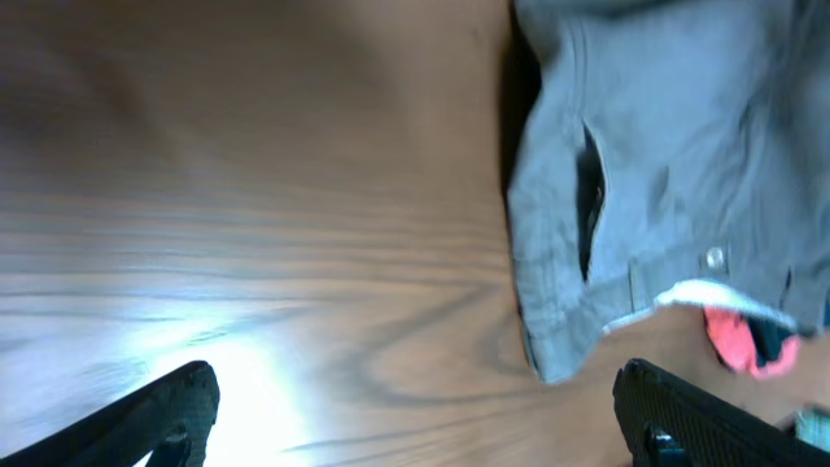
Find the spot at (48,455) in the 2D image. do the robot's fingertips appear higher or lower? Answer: higher
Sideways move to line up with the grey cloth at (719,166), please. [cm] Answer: right 27.4 cm
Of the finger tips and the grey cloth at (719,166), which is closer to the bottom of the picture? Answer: the finger tips
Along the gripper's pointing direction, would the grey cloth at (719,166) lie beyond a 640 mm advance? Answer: no
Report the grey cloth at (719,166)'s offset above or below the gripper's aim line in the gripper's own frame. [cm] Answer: down 4.0 cm
